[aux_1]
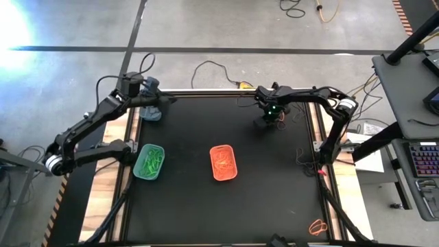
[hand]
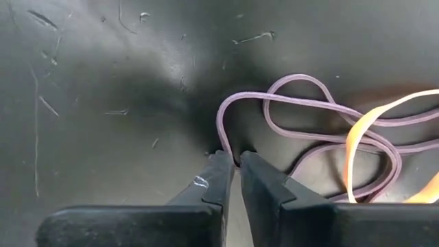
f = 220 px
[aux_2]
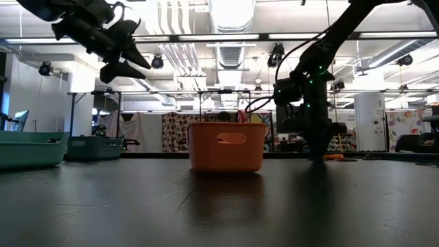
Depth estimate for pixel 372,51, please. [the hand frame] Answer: 0.079 metres.
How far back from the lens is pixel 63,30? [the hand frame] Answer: 0.077 metres.
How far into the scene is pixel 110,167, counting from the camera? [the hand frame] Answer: 0.096 metres.
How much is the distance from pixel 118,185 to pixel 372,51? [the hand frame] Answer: 0.116 metres.
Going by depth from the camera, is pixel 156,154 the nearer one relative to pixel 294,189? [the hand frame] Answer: No.
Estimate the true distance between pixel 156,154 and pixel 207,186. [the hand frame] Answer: 0.036 metres.
